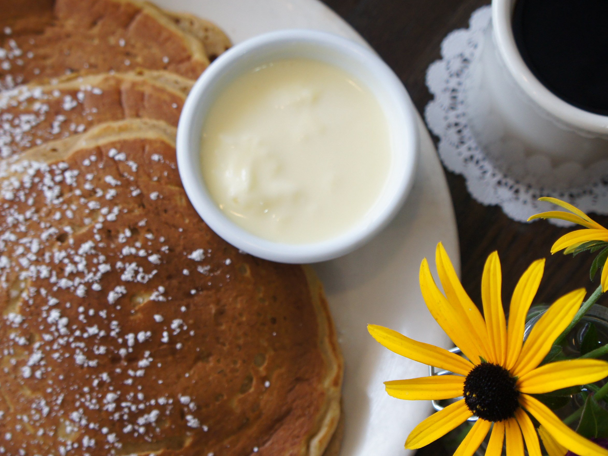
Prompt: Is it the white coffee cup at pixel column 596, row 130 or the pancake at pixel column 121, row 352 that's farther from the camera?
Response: the pancake

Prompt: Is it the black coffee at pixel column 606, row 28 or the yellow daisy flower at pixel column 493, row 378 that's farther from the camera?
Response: the black coffee

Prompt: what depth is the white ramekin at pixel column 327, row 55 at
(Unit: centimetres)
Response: 28.4 centimetres

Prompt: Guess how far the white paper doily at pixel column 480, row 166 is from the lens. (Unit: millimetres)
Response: 312 millimetres

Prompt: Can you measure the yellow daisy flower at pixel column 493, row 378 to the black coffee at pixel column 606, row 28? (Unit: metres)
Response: 0.140 metres

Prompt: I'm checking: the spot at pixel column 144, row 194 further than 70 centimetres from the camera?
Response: no

